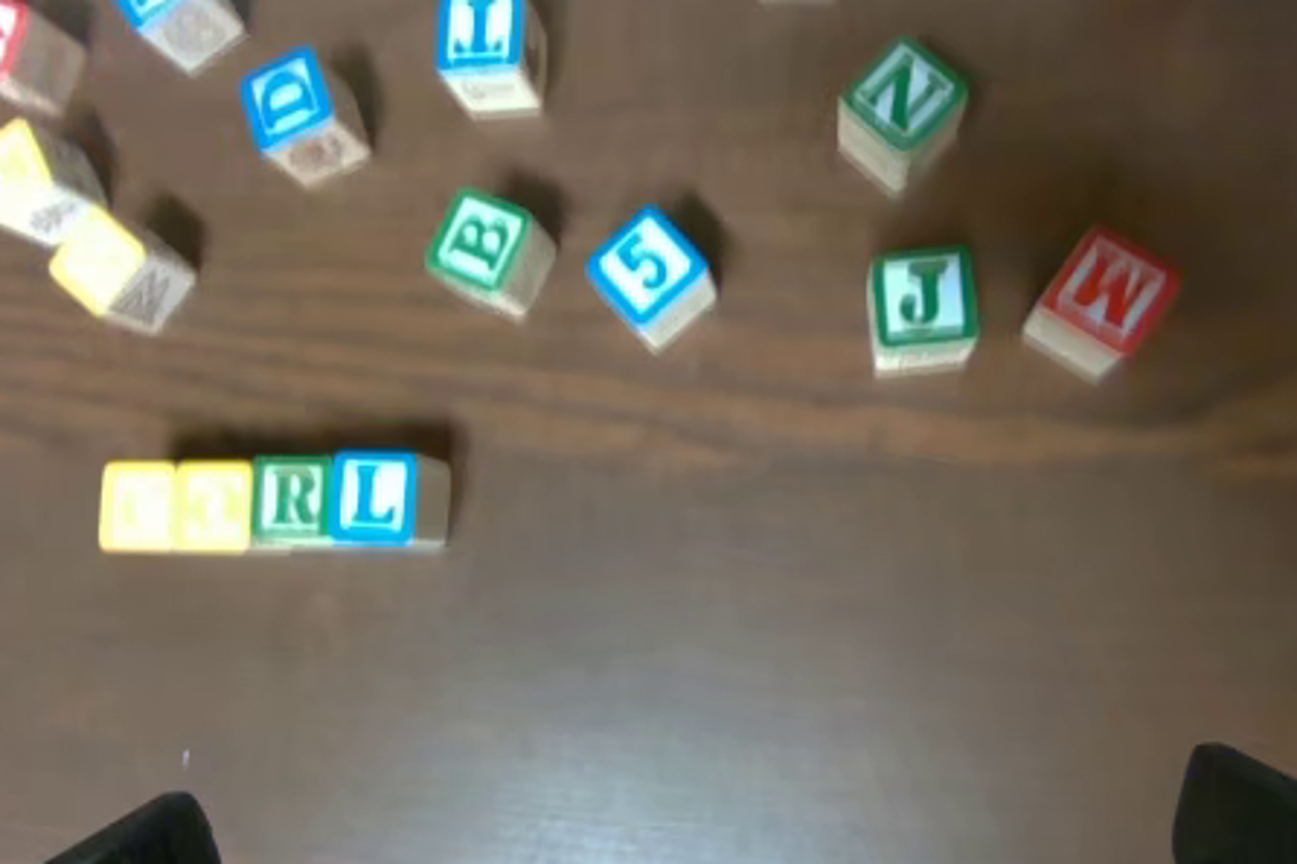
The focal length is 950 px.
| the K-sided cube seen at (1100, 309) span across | 0.031 meters |
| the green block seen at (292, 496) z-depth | 0.321 meters |
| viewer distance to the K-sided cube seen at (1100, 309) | 0.280 meters |
